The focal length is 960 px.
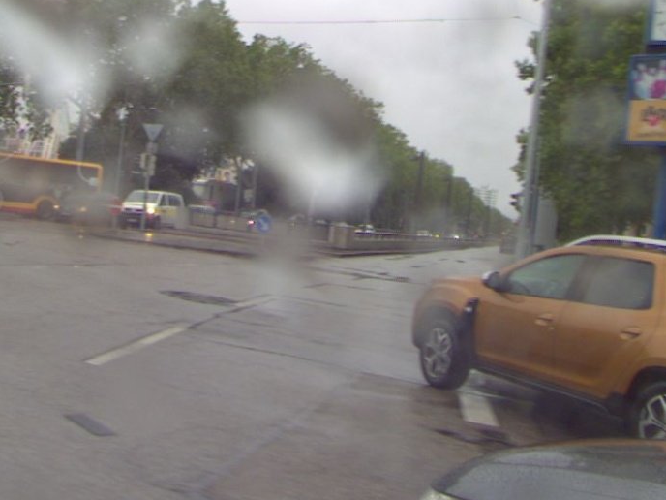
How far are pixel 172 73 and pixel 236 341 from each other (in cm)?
4961

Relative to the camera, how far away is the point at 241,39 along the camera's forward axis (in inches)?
2440

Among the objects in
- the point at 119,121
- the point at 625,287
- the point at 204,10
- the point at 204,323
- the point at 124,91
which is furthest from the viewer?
the point at 124,91

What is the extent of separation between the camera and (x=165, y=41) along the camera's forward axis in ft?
200

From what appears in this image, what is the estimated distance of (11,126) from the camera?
57464 mm

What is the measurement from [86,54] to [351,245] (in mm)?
30390

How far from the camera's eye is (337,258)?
126 feet

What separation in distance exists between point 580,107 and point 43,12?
3962 cm

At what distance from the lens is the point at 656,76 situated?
1498cm

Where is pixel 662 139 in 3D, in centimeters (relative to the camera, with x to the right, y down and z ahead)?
(479, -159, 1490)

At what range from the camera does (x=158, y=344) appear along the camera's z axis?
941cm

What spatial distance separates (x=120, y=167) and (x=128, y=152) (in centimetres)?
221

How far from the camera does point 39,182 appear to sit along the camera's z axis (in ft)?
161

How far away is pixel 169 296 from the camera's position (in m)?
13.4

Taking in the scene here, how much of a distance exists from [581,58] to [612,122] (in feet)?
9.76

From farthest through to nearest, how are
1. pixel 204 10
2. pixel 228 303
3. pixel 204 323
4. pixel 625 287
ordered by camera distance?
pixel 204 10 > pixel 228 303 > pixel 204 323 > pixel 625 287

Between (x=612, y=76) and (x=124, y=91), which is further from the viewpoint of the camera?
(x=124, y=91)

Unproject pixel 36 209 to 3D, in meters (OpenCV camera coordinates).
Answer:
(-15.70, -1.99, 48.80)

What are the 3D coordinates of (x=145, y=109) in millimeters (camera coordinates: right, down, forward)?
(-13114, -9383, 64963)

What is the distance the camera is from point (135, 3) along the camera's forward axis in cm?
6491

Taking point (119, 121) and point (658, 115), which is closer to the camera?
point (658, 115)

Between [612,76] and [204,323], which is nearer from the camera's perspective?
[204,323]

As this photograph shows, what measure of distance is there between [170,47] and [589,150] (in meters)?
39.4
